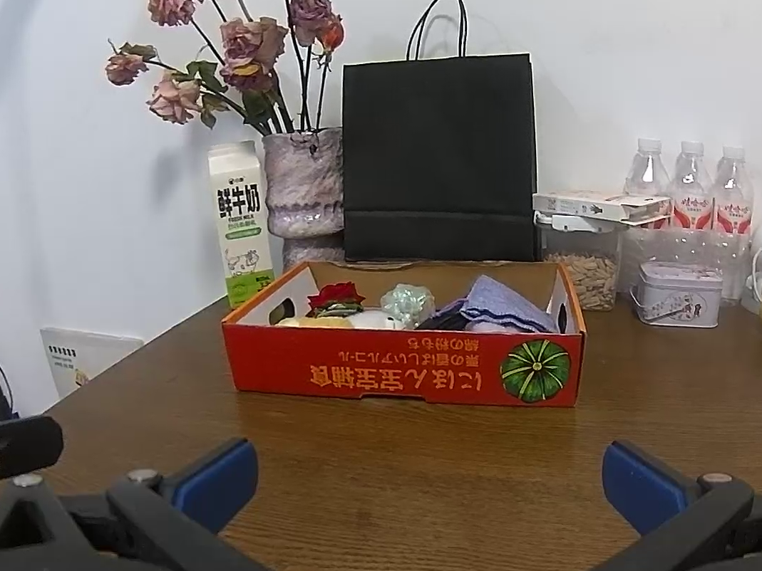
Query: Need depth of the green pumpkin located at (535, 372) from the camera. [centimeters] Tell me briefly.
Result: From the viewpoint of this photo, the green pumpkin located at (535, 372) is 43.2 cm away.
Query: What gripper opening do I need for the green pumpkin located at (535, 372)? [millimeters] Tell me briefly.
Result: Edge to edge, the green pumpkin located at (535, 372) spans 59 mm.
